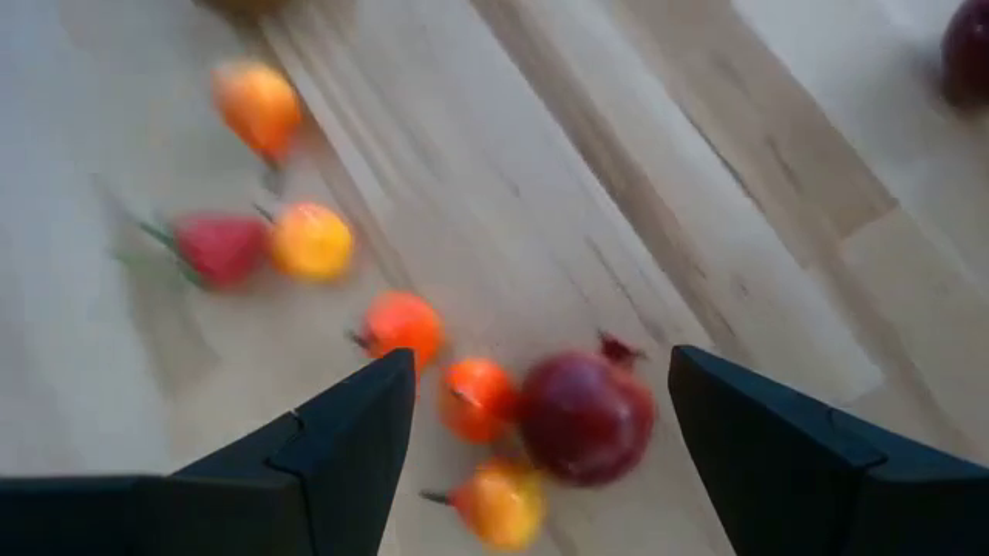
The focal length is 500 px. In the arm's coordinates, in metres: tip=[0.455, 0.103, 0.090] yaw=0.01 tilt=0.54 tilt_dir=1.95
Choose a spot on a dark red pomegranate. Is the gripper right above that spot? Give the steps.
Dark red pomegranate: at (584, 400)
Spot straight below the gripper: (574, 358)
Offset right in the image ≈ 0.004 m
Offset up in the image ≈ -0.014 m
Image right, in the arm's axes = (cos(yaw), sin(yaw)) = (cos(0.01), sin(0.01)) = (1.000, 0.010)
Image up, in the arm's axes = (-sin(yaw), cos(yaw)) = (-0.010, 1.000)
Move = offset right × image right + offset up × image up = 0.004 × (1.000, 0.010) + (-0.014) × (-0.010, 1.000) = (0.004, -0.014) m
New position = tip + move = (0.455, 0.103) + (0.004, -0.014) = (0.459, 0.089) m
Distance to move = √(0.004² + (-0.014)²) = 0.015 m
Lined up (within 0.02 m)? 0.015 < 0.02, so yes
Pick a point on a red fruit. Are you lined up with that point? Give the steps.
Red fruit: at (218, 241)
Spot straight below the gripper: (574, 358)
Offset right in the image ≈ -0.144 m
Offset up in the image ≈ 0.045 m
Image right, in the arm's axes = (cos(yaw), sin(yaw)) = (cos(0.01), sin(0.01)) = (1.000, 0.010)
Image up, in the arm's axes = (-sin(yaw), cos(yaw)) = (-0.010, 1.000)
Move = offset right × image right + offset up × image up = -0.144 × (1.000, 0.010) + 0.045 × (-0.010, 1.000) = (-0.144, 0.044) m
New position = tip + move = (0.455, 0.103) + (-0.144, 0.044) = (0.311, 0.147) m
Distance to move = √((-0.144)² + 0.044²) = 0.151 m
Lined up (within 0.02 m)? 0.151 ≥ 0.02, so no
